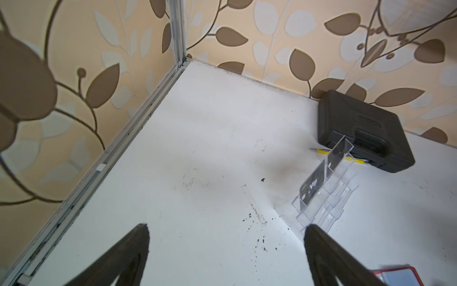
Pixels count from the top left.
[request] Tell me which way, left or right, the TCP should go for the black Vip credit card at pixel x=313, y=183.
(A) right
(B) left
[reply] A
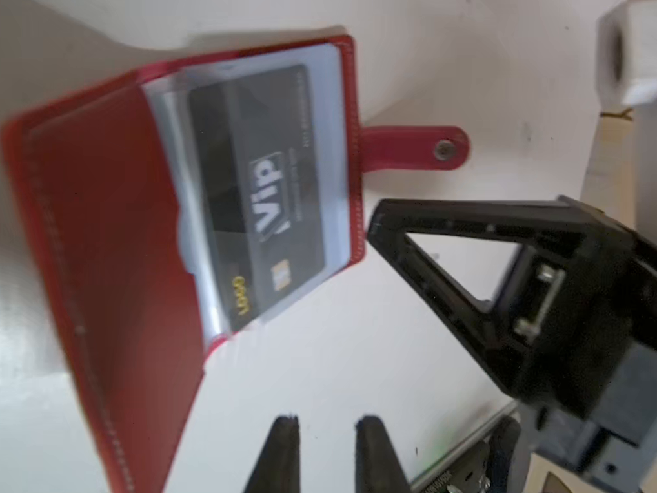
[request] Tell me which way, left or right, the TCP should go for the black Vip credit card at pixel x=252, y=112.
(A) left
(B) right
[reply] A
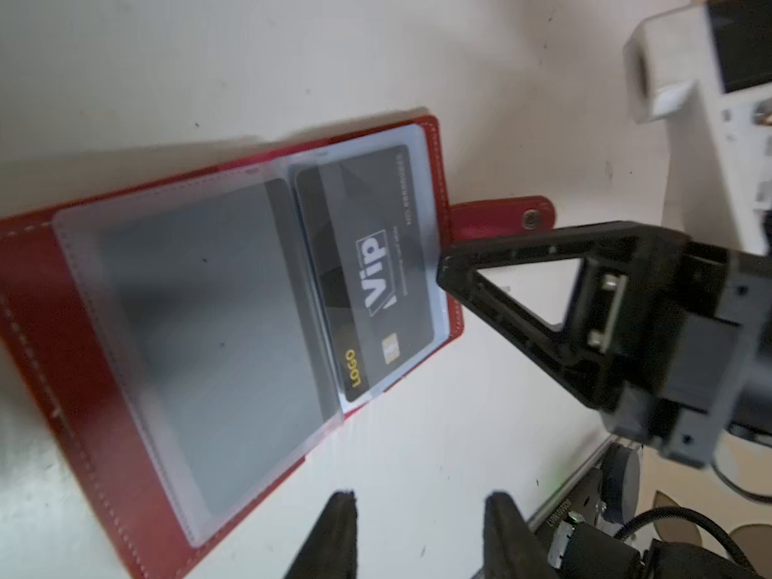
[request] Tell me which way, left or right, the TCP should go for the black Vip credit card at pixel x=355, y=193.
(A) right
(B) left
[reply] B
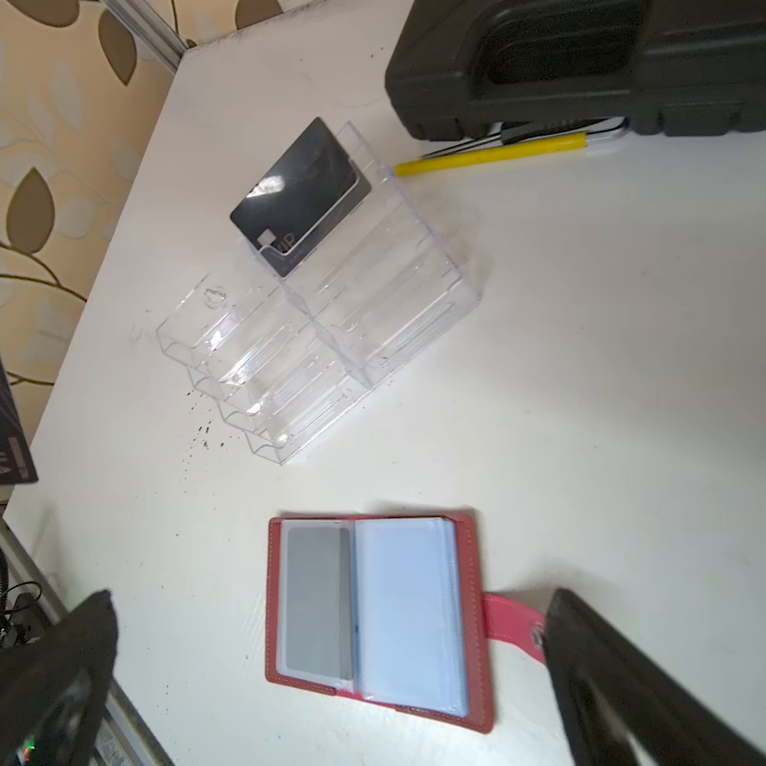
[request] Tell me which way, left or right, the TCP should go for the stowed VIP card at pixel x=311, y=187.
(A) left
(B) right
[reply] A
